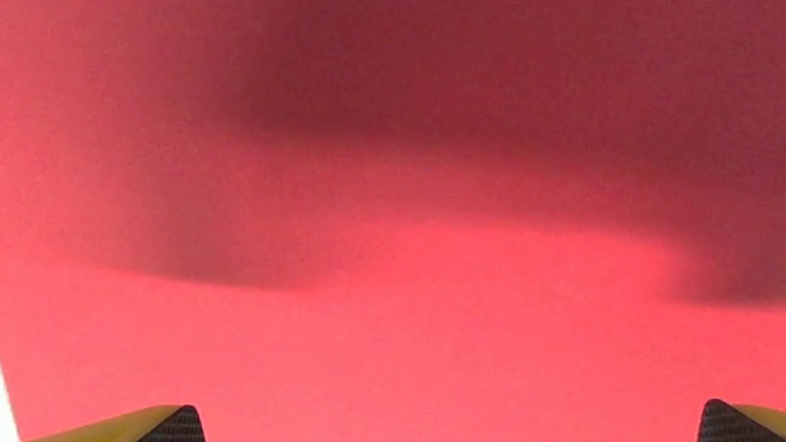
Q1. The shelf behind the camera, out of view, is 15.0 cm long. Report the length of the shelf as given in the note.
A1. 15.0 cm

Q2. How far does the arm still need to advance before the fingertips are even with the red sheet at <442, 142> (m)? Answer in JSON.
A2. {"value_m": 0.030}

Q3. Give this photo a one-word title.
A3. Shadows

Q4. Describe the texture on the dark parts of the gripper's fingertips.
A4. The dark parts are covered in fine ridges.

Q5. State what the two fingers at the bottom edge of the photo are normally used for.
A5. Gripping and picking up objects

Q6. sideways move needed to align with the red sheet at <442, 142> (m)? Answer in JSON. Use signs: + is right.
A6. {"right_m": -0.002}

